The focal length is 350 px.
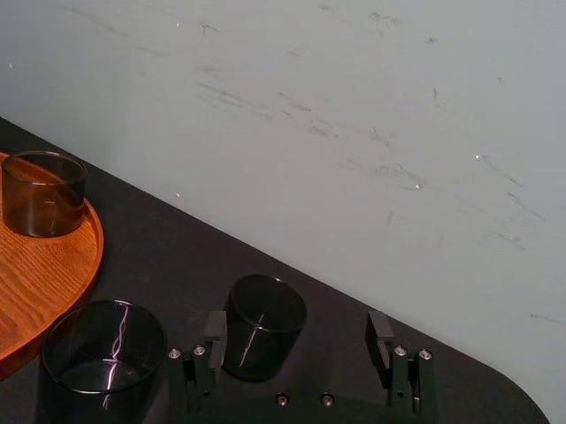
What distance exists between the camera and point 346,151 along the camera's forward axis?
0.395 metres

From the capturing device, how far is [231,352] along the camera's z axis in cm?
27.1

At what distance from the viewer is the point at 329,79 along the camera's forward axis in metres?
0.376

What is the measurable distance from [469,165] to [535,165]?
61mm

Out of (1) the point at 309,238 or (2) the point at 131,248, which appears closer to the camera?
(2) the point at 131,248

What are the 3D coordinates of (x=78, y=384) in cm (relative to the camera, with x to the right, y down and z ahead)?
(-13.6, 11.0, 22.6)

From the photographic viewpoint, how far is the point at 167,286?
33.4cm

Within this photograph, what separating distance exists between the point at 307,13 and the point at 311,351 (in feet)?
1.122

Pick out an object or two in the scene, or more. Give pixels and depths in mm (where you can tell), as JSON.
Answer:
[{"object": "glass", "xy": [263, 321]}, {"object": "scuffed pale wall", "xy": [354, 105], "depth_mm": 378}, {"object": "tray", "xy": [53, 266], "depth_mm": 304}, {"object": "table", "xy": [176, 256], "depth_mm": 378}]

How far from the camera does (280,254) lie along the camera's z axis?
459mm

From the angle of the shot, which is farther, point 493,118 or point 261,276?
point 493,118

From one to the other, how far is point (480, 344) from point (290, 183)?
308 mm

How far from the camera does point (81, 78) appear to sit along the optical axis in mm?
460

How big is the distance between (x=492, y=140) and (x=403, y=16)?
0.153 metres

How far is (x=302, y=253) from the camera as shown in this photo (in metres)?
0.450

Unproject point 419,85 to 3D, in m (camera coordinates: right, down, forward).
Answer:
(0.138, -0.136, 0.354)

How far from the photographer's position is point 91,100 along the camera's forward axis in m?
0.466

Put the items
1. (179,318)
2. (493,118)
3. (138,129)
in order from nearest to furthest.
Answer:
1. (179,318)
2. (493,118)
3. (138,129)
